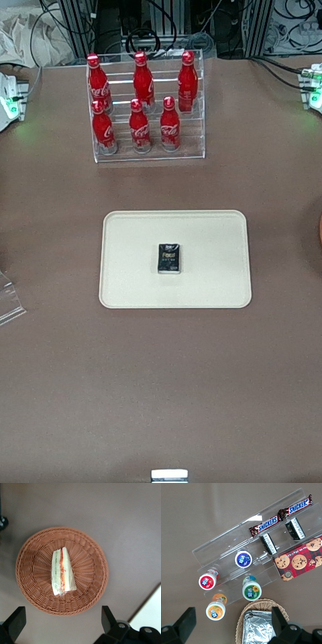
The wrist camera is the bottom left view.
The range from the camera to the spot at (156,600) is 48 centimetres.
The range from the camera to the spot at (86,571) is 44 centimetres.
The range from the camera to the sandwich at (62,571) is 37 centimetres.
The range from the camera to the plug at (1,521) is 40 centimetres.
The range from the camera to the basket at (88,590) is 46 centimetres.
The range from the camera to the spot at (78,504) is 42 centimetres.
